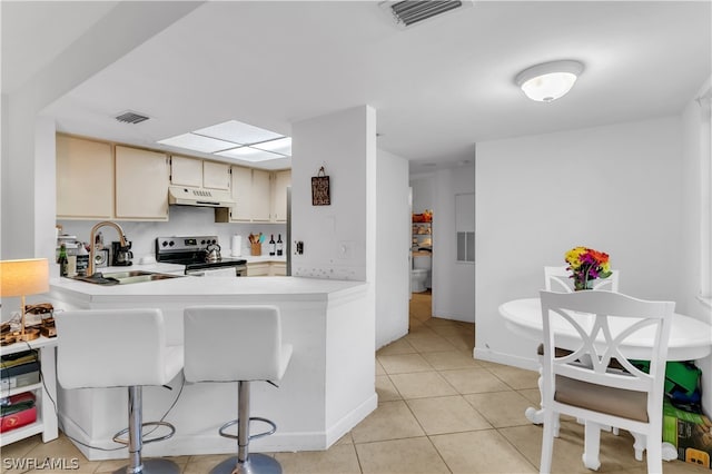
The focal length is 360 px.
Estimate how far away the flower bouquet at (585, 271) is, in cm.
223.6
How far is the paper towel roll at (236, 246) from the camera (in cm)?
499.2
